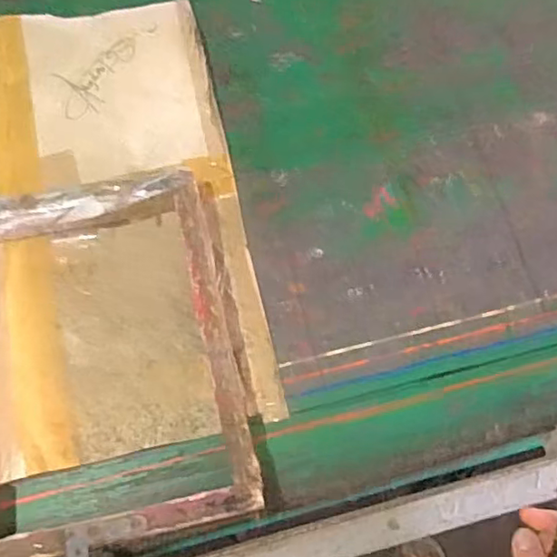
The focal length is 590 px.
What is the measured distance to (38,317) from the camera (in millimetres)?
583

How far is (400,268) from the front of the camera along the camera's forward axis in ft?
2.011

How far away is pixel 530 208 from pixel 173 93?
1.340ft

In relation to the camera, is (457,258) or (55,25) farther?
(55,25)

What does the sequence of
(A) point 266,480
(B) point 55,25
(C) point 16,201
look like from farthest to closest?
1. (B) point 55,25
2. (C) point 16,201
3. (A) point 266,480

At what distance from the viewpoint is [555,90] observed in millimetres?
703

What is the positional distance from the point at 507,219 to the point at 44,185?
1.618 feet

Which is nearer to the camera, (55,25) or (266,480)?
(266,480)

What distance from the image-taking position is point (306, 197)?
0.651m

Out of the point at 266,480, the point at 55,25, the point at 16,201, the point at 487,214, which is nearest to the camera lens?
the point at 266,480

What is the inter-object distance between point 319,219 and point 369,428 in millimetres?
227

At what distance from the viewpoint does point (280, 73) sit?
719 millimetres

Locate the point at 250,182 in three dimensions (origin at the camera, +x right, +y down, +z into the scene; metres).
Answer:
(-0.029, -0.100, 0.652)

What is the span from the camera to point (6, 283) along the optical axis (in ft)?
1.967

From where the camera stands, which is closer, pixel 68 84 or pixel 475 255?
pixel 475 255

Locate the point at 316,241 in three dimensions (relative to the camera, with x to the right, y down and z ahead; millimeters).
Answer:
(40, -37, 626)

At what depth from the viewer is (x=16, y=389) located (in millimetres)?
553

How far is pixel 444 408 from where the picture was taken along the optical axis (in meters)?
0.538

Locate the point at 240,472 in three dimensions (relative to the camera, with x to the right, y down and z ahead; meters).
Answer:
(-0.031, 0.162, 0.484)

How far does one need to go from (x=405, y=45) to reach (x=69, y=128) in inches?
15.89

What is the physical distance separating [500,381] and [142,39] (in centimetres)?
54.0

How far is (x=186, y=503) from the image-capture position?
475mm

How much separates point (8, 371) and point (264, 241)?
0.277 m
